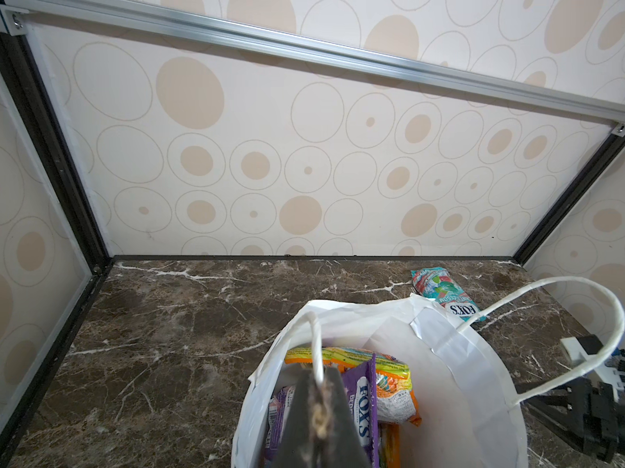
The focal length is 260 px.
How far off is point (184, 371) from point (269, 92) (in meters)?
0.462

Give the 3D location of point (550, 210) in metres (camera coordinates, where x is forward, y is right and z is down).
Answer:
(0.769, 0.719, -0.066)

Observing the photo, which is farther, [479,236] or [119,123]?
[479,236]

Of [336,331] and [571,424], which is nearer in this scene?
[336,331]

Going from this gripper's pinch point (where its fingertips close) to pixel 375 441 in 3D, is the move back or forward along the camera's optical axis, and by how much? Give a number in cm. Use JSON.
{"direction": "forward", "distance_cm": 9.8}

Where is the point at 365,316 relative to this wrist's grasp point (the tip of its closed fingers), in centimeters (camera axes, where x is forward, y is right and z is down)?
(16.8, 5.2, 2.7)

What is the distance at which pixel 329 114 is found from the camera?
0.507 m

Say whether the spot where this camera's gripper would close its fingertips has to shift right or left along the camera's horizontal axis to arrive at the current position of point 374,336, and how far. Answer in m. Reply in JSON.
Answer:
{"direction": "right", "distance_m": 0.069}

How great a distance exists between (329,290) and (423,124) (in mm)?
396

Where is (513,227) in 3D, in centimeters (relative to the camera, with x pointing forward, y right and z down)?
(79.7, 62.6, -1.7)

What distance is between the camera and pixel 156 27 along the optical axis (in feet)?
1.189

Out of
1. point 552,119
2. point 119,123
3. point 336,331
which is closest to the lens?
point 336,331

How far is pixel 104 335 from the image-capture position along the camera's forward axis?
0.443m

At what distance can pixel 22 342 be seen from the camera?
412 millimetres

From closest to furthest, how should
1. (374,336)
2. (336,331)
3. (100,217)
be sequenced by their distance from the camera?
1. (336,331)
2. (374,336)
3. (100,217)

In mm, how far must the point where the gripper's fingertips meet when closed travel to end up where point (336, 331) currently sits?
180

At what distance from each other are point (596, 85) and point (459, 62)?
35.1 cm

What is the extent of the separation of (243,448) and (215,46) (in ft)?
1.588

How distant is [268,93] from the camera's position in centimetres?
46.7

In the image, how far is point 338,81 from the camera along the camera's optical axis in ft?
1.558

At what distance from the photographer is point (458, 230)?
30.16 inches

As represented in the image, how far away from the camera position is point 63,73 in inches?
15.79

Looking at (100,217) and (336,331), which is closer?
(336,331)

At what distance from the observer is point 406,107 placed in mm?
526

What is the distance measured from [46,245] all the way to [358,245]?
646 mm

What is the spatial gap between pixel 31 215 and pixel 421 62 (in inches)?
27.11

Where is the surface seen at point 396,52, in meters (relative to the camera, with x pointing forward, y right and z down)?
(0.460, 0.150, -0.300)
